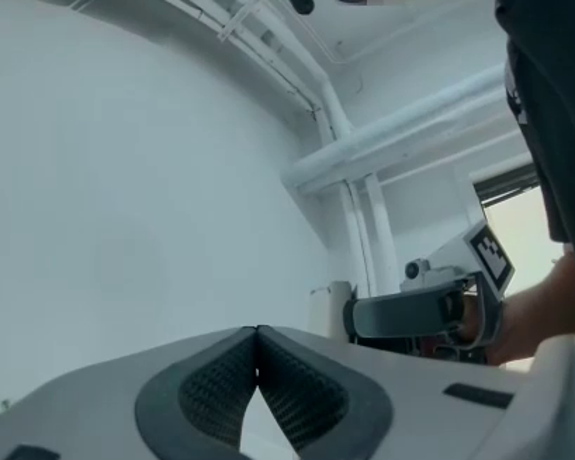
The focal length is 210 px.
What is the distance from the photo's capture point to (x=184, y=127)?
875 millimetres

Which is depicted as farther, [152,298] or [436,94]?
[436,94]

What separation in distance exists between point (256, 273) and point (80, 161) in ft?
2.815

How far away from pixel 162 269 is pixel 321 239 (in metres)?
1.185

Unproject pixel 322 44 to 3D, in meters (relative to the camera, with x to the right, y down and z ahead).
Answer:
(0.320, -1.479, 1.394)

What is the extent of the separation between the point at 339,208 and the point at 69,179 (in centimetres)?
164.8

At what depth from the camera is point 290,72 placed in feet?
4.249

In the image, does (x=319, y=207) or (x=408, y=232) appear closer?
(x=408, y=232)

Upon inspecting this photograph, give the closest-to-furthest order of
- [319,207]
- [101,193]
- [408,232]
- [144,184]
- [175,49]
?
[101,193], [144,184], [175,49], [408,232], [319,207]

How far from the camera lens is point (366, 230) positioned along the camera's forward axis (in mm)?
1359

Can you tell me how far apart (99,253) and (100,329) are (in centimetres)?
23.0

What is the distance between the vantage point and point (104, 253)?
507mm

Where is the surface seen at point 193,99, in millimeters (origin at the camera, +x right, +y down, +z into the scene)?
(-482, -703, 954)

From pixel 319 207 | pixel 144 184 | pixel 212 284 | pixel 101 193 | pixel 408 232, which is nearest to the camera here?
pixel 101 193

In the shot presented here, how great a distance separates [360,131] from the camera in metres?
1.086

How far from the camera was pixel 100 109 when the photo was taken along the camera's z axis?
560 mm

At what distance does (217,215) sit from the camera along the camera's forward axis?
905 millimetres

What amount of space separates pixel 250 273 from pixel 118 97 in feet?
3.209

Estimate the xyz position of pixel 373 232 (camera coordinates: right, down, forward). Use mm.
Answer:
(589, 18, 1428)

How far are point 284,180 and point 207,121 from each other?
2.033 feet

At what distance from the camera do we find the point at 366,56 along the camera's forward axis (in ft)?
5.001

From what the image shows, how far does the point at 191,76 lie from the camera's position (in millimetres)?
984

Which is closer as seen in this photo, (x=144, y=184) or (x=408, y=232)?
(x=144, y=184)
